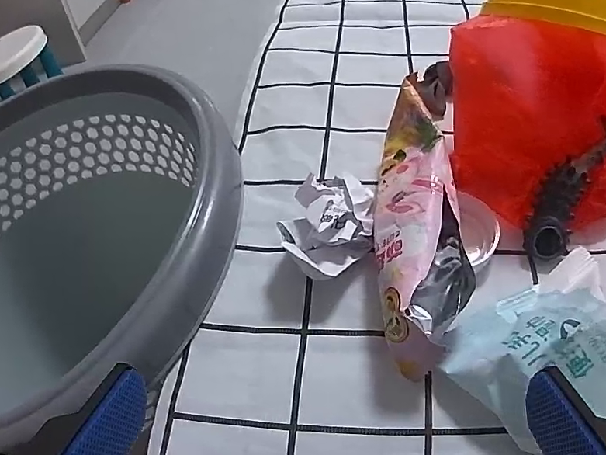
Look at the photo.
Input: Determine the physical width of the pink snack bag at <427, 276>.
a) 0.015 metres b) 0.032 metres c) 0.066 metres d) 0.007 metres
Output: b)
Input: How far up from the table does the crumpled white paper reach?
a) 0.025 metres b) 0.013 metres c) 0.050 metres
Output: a)
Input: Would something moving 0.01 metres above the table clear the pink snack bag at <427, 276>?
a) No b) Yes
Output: a)
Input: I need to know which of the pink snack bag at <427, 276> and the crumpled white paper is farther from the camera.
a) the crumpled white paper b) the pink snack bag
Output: a)
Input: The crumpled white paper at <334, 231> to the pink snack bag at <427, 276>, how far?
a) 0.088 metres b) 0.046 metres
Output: b)
